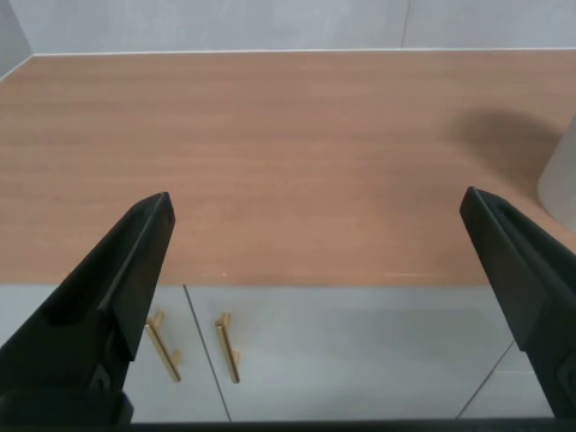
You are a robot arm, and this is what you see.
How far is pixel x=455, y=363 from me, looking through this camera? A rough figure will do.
Somewhere near 53 centimeters.
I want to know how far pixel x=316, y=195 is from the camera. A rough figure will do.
47 centimeters or so.
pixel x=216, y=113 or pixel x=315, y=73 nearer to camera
Closer: pixel x=216, y=113
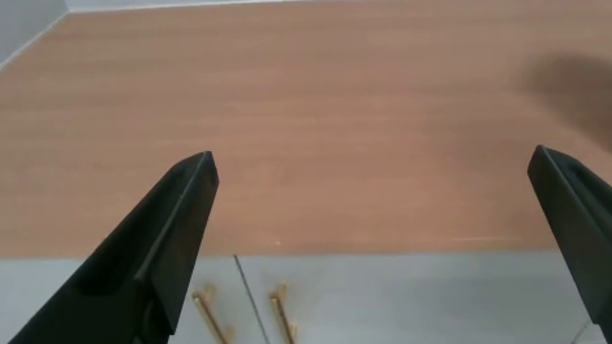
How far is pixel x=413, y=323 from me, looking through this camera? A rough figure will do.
Somewhere near 49 centimeters.
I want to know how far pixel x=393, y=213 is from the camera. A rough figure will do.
39 centimeters or so.
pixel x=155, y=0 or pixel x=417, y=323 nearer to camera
Closer: pixel x=417, y=323
